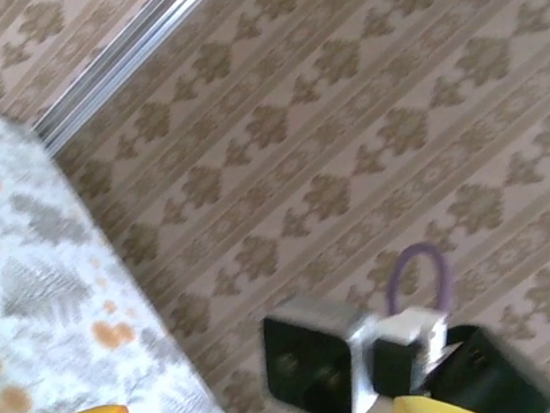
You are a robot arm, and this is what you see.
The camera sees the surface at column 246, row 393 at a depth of 0.74 meters.
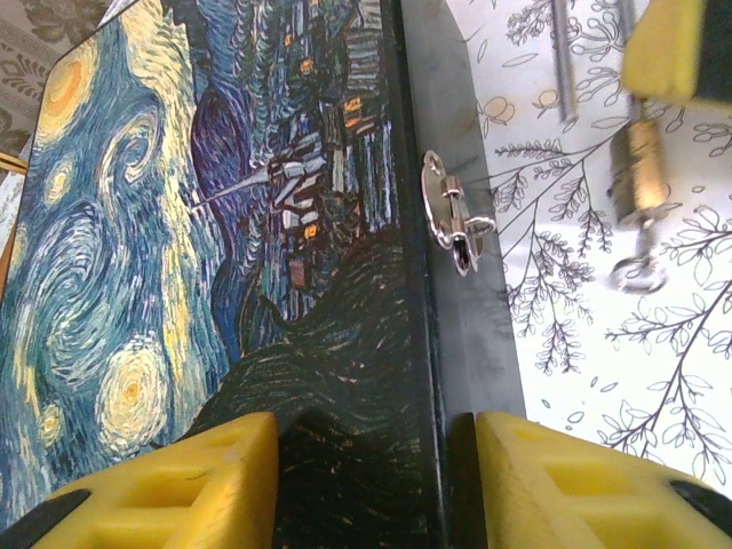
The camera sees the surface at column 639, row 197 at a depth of 0.15 meters.
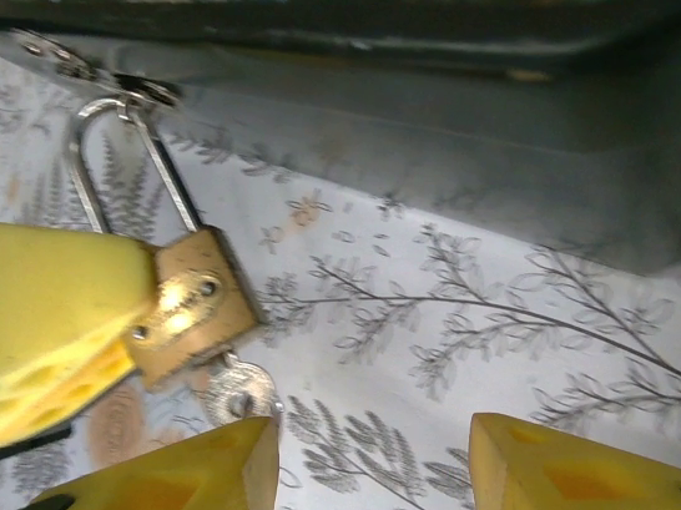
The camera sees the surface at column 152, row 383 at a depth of 0.10 meters.
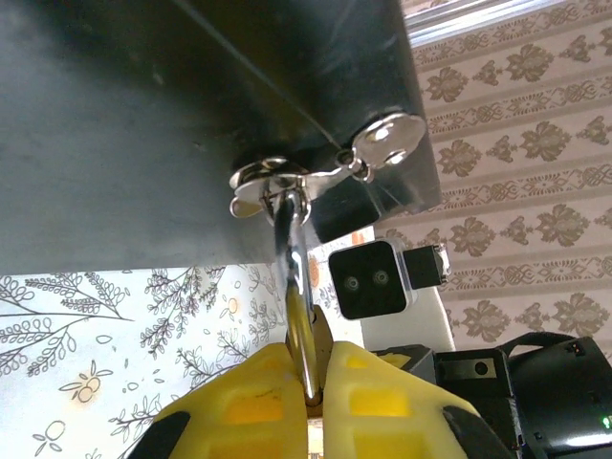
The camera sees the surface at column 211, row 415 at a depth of 0.06 meters.
